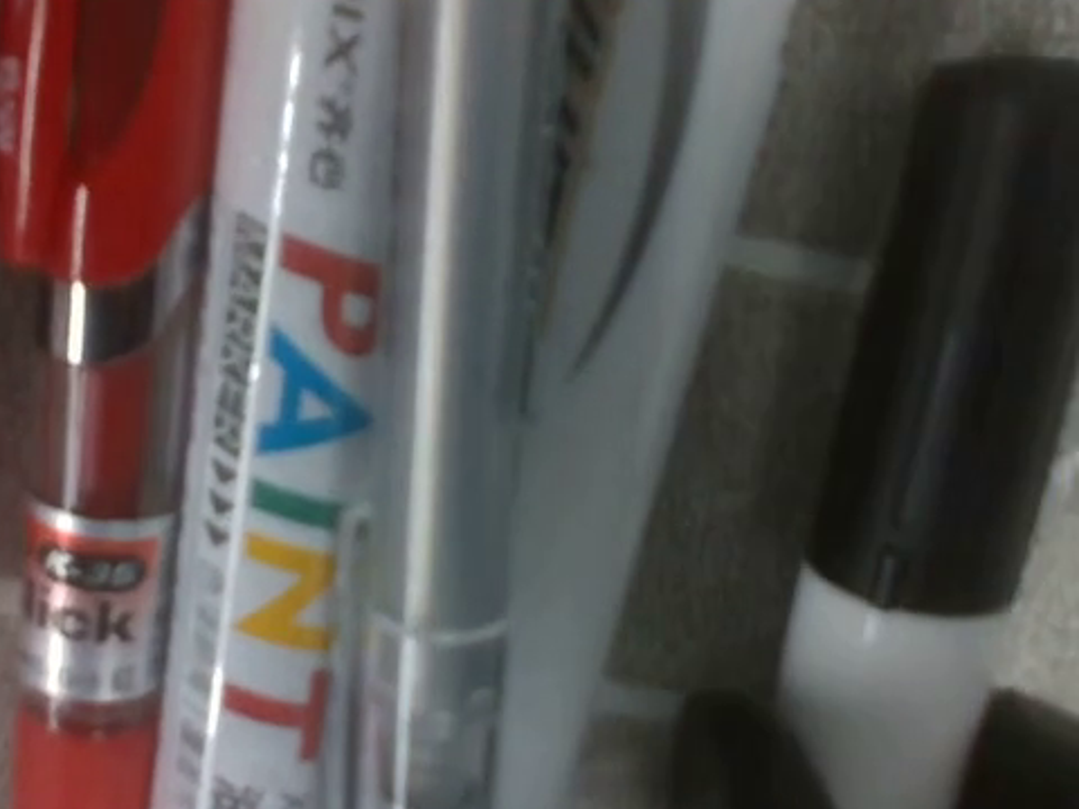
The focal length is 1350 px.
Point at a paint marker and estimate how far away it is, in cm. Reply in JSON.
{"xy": [302, 180], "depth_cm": 8.6}
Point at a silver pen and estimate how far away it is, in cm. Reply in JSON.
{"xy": [473, 84], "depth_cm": 8.3}
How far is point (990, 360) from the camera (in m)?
0.092
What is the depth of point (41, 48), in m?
0.086
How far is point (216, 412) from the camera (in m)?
0.094
